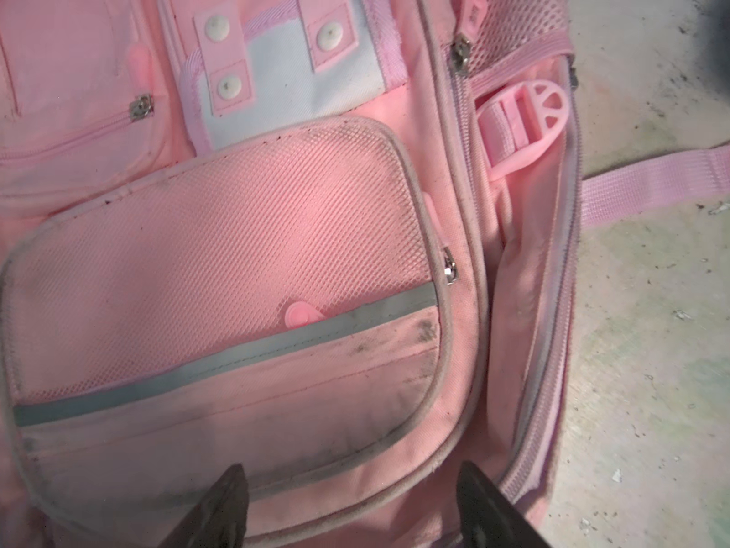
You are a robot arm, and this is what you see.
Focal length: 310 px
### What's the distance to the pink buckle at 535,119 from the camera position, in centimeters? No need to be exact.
13

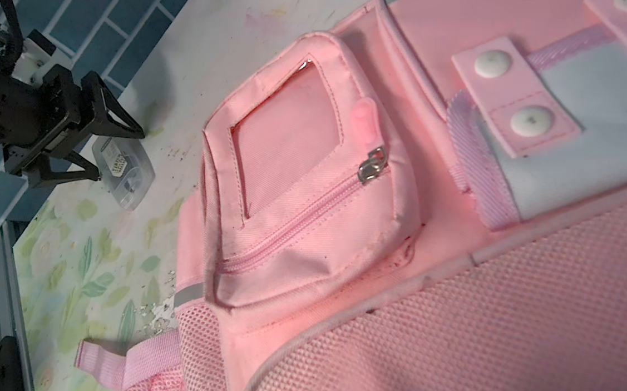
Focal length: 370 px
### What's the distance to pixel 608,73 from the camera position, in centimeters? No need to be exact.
15

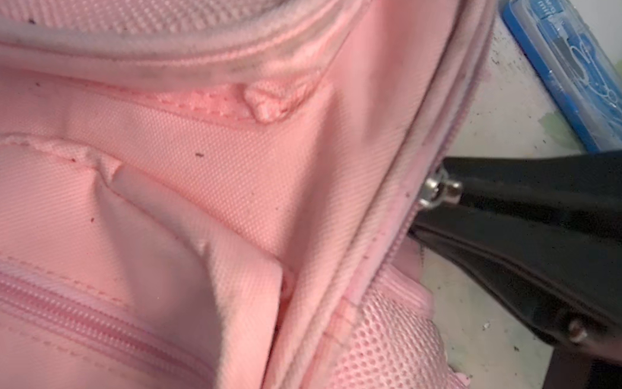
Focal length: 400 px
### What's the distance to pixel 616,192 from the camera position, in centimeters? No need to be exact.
10

